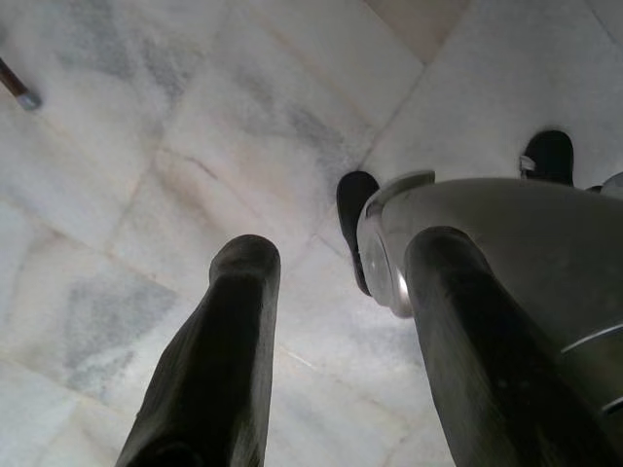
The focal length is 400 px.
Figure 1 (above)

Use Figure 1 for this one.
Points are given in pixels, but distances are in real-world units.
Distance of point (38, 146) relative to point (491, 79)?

approximately 25.6 inches

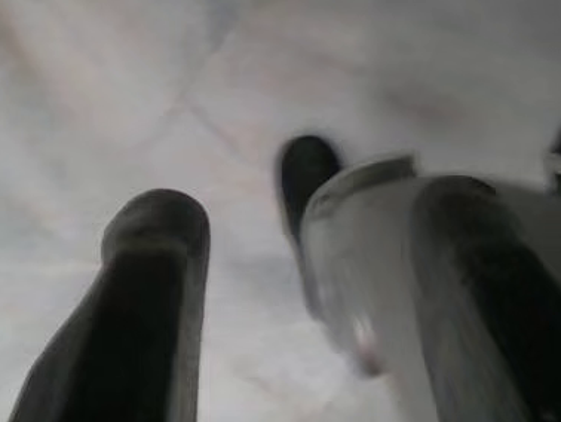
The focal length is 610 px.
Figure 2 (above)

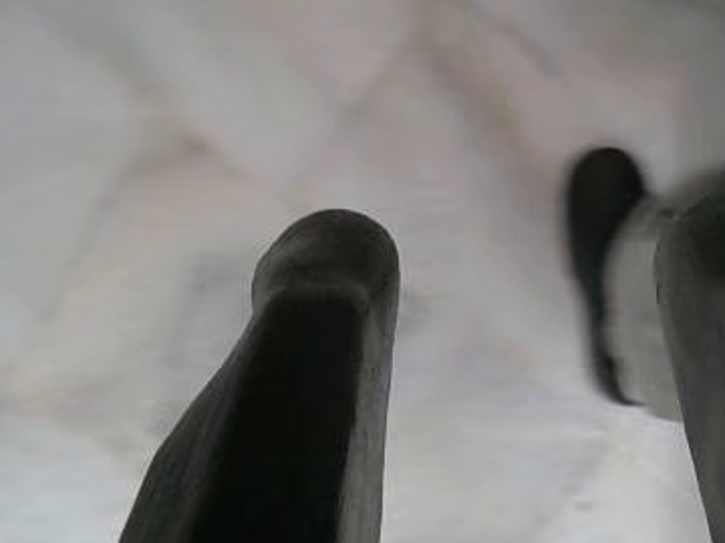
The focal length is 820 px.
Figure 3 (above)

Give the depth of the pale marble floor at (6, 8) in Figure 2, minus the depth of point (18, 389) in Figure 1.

-3.5 inches

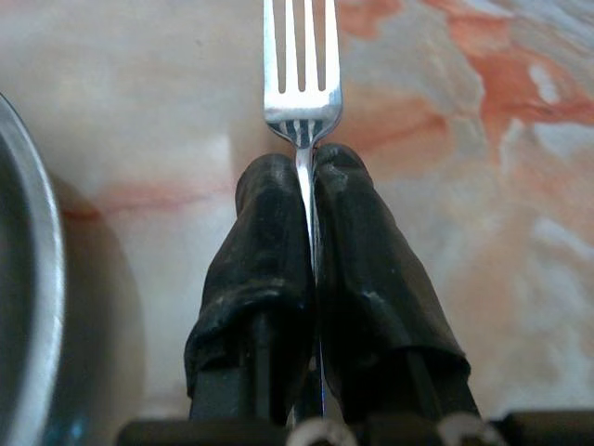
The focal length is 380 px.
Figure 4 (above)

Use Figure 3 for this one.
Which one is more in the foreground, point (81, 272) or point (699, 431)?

point (699, 431)

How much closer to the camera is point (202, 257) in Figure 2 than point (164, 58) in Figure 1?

17.8 inches

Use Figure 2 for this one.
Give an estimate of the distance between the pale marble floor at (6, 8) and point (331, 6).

approximately 12.1 inches

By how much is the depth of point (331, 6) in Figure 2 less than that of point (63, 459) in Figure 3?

3.9 inches

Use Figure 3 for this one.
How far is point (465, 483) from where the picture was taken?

approximately 24.4 inches

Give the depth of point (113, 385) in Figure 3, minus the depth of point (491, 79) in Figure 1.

4.0 inches

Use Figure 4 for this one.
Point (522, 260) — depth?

approximately 4.7 inches

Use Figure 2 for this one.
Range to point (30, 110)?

approximately 22.5 inches

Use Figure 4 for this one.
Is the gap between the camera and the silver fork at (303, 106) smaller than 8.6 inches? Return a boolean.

true

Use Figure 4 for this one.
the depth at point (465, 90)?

approximately 6.1 inches

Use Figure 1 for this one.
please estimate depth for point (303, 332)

approximately 24.1 inches

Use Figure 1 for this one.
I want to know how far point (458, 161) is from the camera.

approximately 22.1 inches

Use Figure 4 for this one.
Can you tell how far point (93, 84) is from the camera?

approximately 5.4 inches

